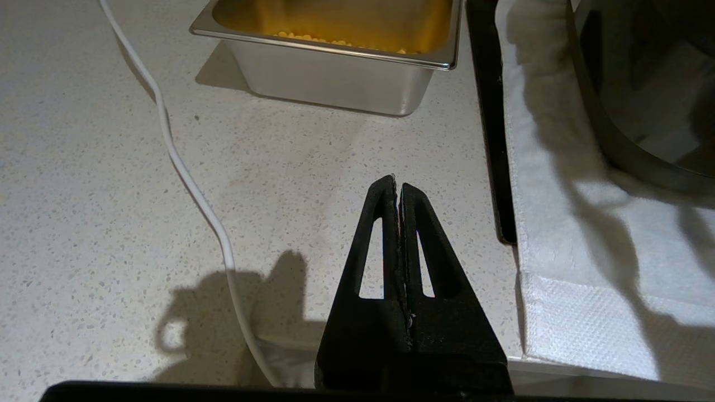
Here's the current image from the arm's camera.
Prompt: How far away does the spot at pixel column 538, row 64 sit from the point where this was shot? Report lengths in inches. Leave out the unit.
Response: 18.3

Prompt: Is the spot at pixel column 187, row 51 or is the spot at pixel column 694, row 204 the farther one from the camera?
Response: spot at pixel column 187, row 51

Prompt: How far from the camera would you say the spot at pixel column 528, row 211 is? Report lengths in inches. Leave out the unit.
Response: 13.5

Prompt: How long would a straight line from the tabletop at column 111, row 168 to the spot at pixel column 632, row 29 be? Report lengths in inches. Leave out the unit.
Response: 19.7

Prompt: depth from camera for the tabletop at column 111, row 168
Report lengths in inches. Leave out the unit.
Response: 13.8

